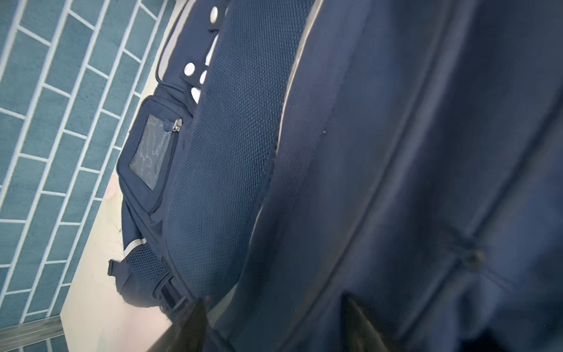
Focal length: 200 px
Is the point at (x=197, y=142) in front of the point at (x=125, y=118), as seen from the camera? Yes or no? Yes
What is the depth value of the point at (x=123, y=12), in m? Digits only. 0.392
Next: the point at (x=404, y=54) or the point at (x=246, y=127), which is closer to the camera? point at (x=404, y=54)
